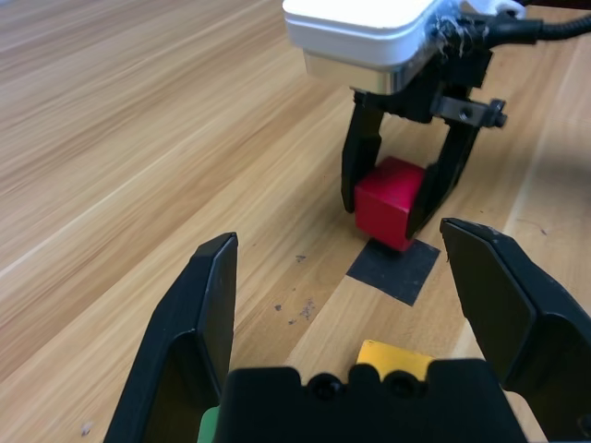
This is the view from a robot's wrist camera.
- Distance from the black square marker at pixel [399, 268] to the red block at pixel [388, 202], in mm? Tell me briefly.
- Looks like 56 millimetres.
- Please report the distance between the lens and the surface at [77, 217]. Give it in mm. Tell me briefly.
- The camera is 307 millimetres from the surface at [77, 217].
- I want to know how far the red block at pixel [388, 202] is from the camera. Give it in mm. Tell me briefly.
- The camera is 227 millimetres from the red block at pixel [388, 202].
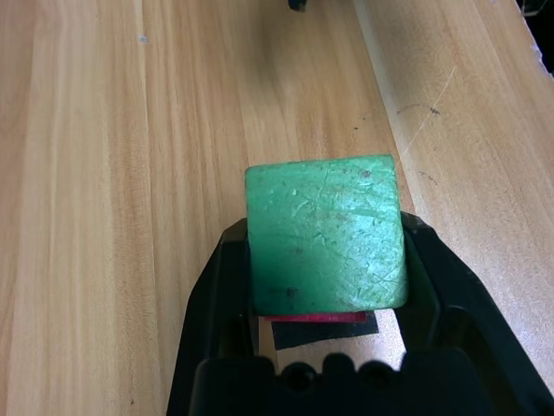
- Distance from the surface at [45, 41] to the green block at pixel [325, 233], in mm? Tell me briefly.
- Looks like 248 millimetres.
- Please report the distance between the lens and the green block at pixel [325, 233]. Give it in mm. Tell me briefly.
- The camera is 98 millimetres from the green block at pixel [325, 233].
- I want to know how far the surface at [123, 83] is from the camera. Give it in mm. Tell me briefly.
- The camera is 227 millimetres from the surface at [123, 83].
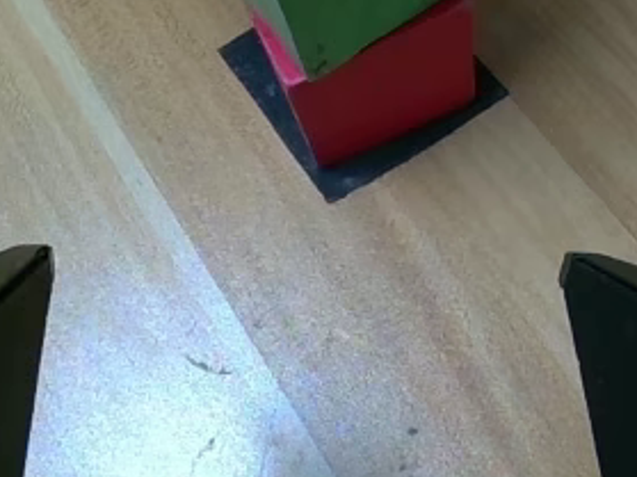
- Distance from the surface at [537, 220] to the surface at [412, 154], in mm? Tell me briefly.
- Looks like 32 millimetres.
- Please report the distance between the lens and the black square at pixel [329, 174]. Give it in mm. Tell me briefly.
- The camera is 212 millimetres from the black square at pixel [329, 174].
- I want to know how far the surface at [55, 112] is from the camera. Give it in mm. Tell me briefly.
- The camera is 232 millimetres from the surface at [55, 112].
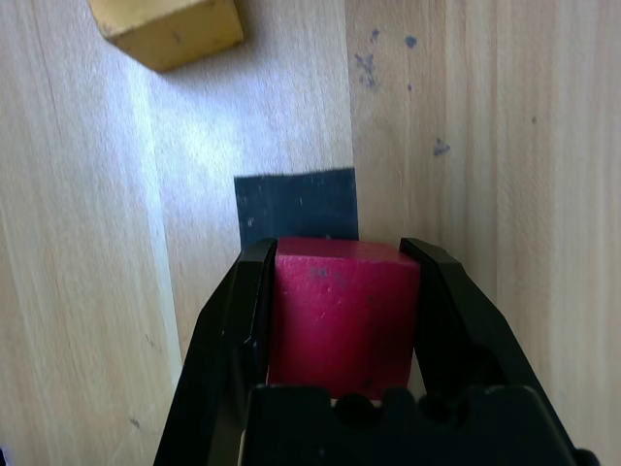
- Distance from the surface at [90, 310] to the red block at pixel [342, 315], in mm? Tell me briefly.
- Looks like 123 millimetres.
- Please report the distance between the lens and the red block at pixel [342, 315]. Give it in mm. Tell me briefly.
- The camera is 108 millimetres from the red block at pixel [342, 315].
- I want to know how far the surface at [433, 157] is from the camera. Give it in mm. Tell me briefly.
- The camera is 155 millimetres from the surface at [433, 157].
